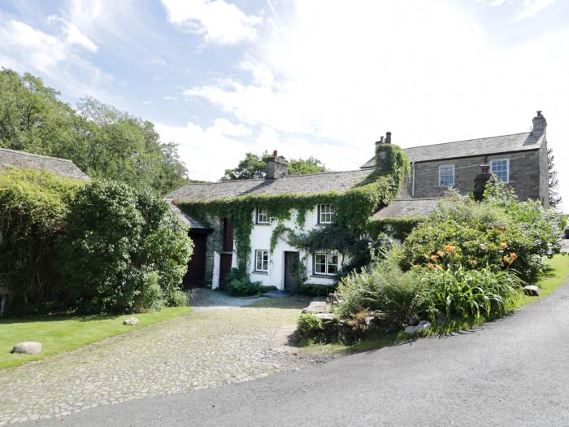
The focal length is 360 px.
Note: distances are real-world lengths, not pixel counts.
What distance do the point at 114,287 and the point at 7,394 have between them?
766 centimetres

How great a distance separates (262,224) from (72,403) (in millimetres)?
16022

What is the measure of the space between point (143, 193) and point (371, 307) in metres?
10.4

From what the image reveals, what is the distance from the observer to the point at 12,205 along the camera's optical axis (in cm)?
1270

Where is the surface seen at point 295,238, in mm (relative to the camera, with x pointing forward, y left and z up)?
(20359, -620, -1424)

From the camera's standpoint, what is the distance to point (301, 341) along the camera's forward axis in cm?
916

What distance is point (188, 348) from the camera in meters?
9.22

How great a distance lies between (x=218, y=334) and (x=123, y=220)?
6.26 meters

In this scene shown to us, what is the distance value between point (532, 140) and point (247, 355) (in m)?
27.4

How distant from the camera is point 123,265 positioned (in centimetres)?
1371

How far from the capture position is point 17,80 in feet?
107

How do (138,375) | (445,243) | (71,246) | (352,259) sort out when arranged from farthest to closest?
(352,259)
(71,246)
(445,243)
(138,375)

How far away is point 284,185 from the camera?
76.8 feet

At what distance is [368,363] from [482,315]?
2986 mm

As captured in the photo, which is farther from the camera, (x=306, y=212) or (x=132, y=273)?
(x=306, y=212)

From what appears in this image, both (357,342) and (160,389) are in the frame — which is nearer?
(160,389)

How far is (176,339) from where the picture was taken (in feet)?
33.4

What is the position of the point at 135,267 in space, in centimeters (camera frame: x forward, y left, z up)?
(1424, 590, -215)

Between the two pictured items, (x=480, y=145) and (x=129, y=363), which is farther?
(x=480, y=145)

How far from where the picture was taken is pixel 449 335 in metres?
7.21

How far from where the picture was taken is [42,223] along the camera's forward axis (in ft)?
44.1

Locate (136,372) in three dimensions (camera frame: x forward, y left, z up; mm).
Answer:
(7574, 3119, -3333)

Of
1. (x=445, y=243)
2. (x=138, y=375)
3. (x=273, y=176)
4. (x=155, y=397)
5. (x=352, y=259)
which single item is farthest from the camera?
(x=273, y=176)
